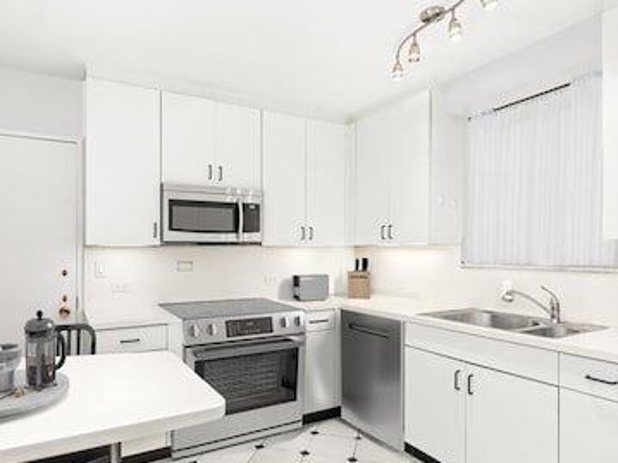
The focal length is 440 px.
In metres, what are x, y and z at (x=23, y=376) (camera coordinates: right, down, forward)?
(-1.00, 0.51, 1.44)

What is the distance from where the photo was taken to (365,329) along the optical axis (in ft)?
10.3

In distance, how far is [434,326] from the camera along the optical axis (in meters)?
2.62

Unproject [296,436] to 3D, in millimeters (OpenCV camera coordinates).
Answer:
(-92, 1497, 3038)

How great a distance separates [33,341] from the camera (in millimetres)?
1247

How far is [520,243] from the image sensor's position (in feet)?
9.64

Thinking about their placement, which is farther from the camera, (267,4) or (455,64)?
(455,64)

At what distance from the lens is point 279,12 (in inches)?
92.4

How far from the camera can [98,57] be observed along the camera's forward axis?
280 cm

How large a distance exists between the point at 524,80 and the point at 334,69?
3.81ft

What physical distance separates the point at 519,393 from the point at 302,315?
150 centimetres

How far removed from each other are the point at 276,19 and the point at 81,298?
2.20 m

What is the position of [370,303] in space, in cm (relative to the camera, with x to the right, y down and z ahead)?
(47, 58, 341)

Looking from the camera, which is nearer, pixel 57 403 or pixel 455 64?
pixel 57 403

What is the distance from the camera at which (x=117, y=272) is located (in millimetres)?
3148

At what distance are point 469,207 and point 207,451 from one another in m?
2.51

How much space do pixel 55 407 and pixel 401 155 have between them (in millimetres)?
2875

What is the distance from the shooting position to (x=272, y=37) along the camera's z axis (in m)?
2.60

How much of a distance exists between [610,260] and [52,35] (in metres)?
3.31

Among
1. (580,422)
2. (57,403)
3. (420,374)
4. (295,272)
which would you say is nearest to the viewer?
(57,403)

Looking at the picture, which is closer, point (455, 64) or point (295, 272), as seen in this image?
point (455, 64)

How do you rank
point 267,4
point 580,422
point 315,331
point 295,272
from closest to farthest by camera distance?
1. point 580,422
2. point 267,4
3. point 315,331
4. point 295,272

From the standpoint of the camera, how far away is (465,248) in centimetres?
329
